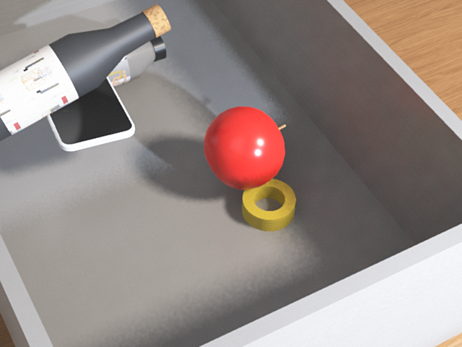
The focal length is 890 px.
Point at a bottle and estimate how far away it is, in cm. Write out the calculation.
Pixel: (70, 69)
Endpoints: (60, 38), (90, 91)
Size in the image = √((90 - 60)² + (91 - 38)²) = 61 px
Actual size ≈ 5.9 cm
Depth = focal length × actual size / size in the image = 890 × 5.9 / 61 = 86.1 cm
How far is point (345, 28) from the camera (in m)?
0.847
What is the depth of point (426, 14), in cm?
111.5
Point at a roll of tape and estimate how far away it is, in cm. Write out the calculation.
Pixel: (269, 217)
Endpoints: (242, 204), (294, 204)
Size in the image = 294 - 242 = 52 px
Actual size ≈ 5.2 cm
Depth = focal length × actual size / size in the image = 890 × 5.2 / 52 = 89.0 cm
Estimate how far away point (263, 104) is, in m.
1.000
